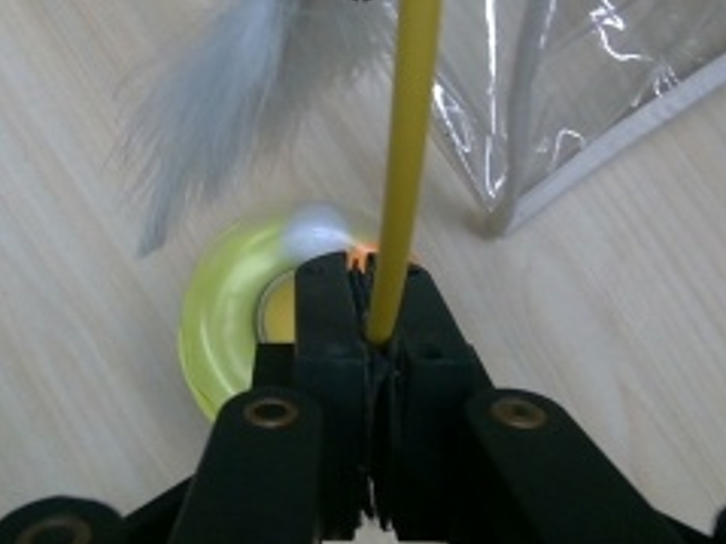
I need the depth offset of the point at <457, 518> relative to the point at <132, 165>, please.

approx. -0.192 m

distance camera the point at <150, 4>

approx. 0.274 m

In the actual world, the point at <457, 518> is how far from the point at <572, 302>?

approx. 0.232 m

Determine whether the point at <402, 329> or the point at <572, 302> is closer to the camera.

the point at <402, 329>

